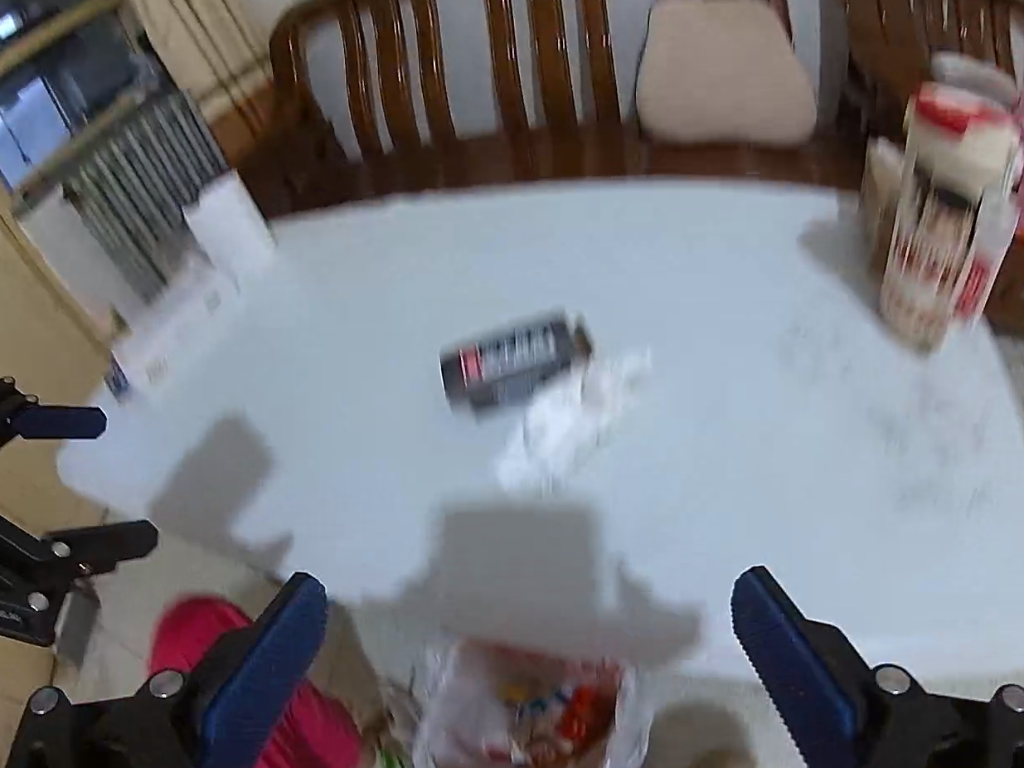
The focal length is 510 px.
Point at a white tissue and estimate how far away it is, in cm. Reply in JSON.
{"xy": [573, 416], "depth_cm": 30.7}
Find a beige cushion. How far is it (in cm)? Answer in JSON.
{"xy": [720, 68], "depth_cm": 86.5}
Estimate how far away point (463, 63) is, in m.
1.146
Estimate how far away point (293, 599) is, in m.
0.093
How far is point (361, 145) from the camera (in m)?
1.343
